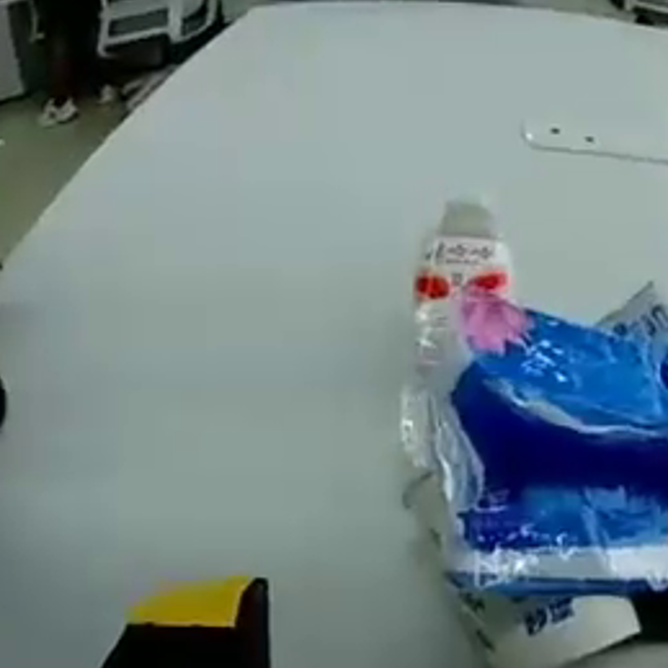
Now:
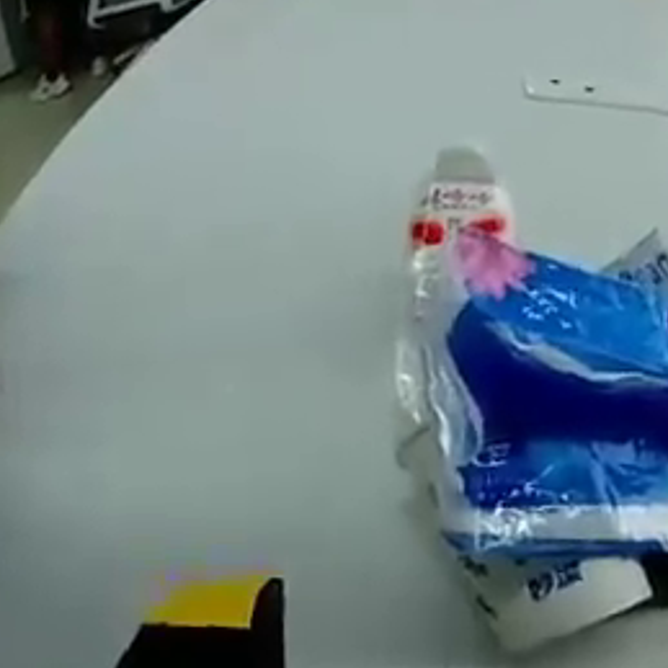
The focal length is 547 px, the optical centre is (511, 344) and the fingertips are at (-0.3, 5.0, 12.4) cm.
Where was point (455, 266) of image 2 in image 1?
[458, 323]
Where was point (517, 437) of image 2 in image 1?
[514, 484]
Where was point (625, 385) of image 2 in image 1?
[615, 437]
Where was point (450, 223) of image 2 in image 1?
[453, 278]
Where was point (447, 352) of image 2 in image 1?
[451, 406]
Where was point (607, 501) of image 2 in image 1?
[597, 543]
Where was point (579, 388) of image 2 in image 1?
[572, 439]
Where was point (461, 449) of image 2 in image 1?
[463, 496]
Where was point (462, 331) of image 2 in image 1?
[465, 389]
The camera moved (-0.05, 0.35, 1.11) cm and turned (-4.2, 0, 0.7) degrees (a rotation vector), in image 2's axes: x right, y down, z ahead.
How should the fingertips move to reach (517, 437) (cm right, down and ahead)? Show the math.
Match in image 1: (514, 484)
Lens distortion: small
Without the rotation = (514, 484) rotated by (4.2, 0, -0.7) degrees = (515, 442)
Disparity in y = 442 - 437 = 5 px, too small to triangulate
Estimated depth ~ 15.9 cm
Right of the camera = (x - centre x) * depth / focal length = (517 - 511) * 15.9 / 547 = 0.2 cm
Down from the camera = (y - centre y) * depth / focal length = (437 - 344) * 15.9 / 547 = 2.7 cm
Offset = (right, down, depth) - fingertips = (0.2, 2.7, 15.9) - (-0.3, 5.0, 12.4) = (0.5, -2.3, 3.5) cm
Between the fingers? no
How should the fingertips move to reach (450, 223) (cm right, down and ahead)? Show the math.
Match in image 1: (453, 278)
Lens distortion: too large to triangulate
Estimated depth ~ 23.7 cm
Right of the camera ~ -2.7 cm
Down from the camera ~ -5.4 cm
Offset = (right, down, depth) - fingertips = (-2.7, -5.4, 23.7) - (-0.3, 5.0, 12.4) = (-2.4, -10.4, 11.3) cm
Between the fingers? no
